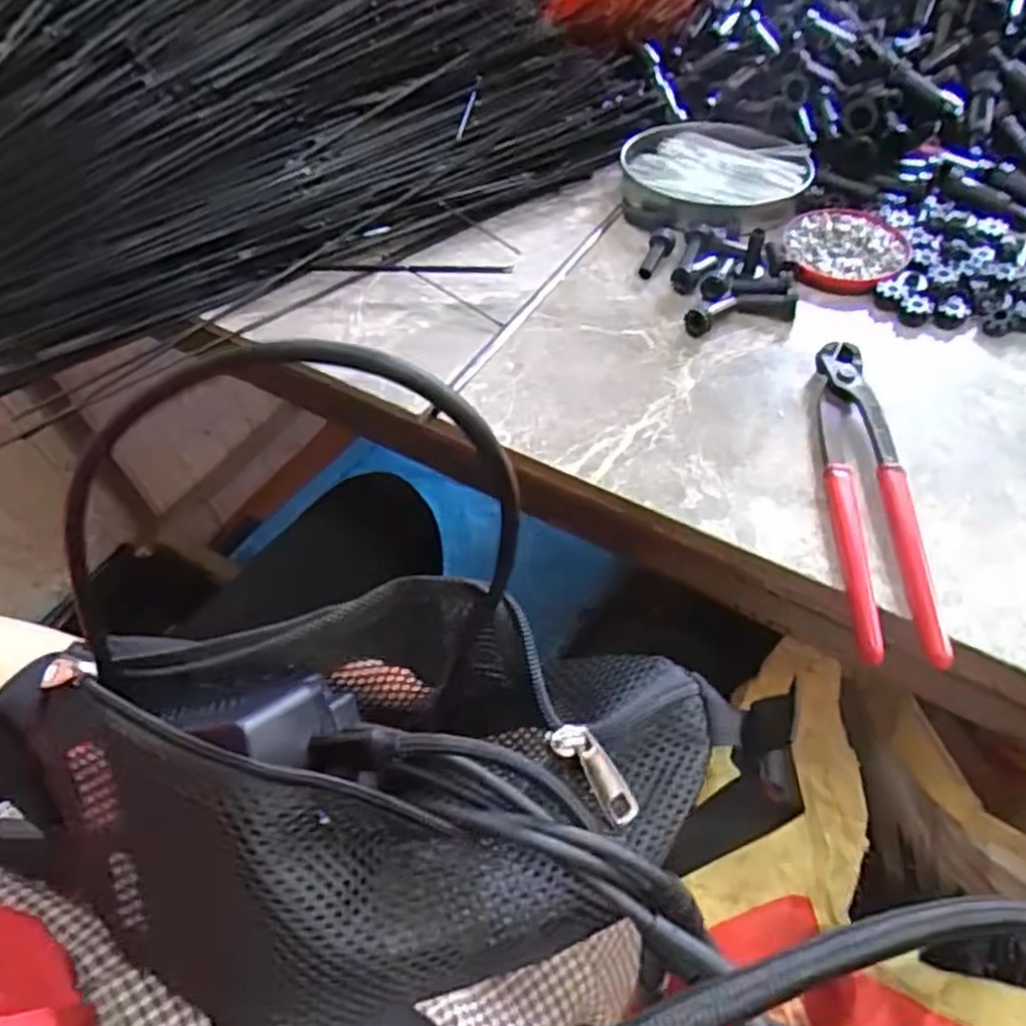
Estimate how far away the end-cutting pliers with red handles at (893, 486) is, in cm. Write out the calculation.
Endpoints: (846, 342), (930, 664)
Real size ≈ 17.5 cm
Size in the image = sqrt((930 - 846)^2 + (664 - 342)^2) = 333 px
Focal length ≈ 750 px
Depth = focal length * real size / size in the image = 750 * 17.5 / 333 = 39.4 cm
